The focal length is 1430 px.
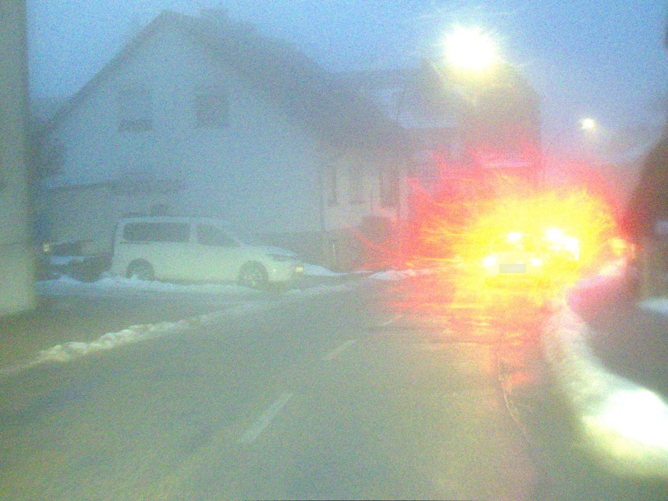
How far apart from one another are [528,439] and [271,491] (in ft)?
9.22

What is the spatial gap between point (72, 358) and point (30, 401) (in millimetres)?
3663

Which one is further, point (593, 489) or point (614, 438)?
point (614, 438)

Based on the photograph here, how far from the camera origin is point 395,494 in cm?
842

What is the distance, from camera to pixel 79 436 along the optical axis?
1069 cm

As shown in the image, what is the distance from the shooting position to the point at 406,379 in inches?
582

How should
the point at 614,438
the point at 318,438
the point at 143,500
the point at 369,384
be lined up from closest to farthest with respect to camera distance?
the point at 143,500 → the point at 614,438 → the point at 318,438 → the point at 369,384

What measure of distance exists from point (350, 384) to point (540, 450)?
13.6 ft

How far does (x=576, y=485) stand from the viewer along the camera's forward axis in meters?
8.88

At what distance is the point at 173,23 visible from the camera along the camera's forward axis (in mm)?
47646

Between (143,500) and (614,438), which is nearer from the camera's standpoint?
(143,500)

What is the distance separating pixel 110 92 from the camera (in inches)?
1906

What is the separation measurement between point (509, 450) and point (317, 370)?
5.84m

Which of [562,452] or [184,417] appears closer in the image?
[562,452]

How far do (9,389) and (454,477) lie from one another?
6.28m

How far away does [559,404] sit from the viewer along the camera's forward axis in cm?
1266

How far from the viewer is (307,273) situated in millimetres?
35319

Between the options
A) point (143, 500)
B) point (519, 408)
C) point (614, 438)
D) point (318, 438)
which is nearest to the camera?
point (143, 500)

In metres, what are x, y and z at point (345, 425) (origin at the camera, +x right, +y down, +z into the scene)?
(0.09, 1.38, 11.35)

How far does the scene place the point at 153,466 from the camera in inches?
370

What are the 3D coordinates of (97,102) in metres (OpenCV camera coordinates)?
(-8.00, -4.99, 48.50)

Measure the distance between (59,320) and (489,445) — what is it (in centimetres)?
1294

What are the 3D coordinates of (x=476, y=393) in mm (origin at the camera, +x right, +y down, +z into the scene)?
(1369, 1360, 13669)
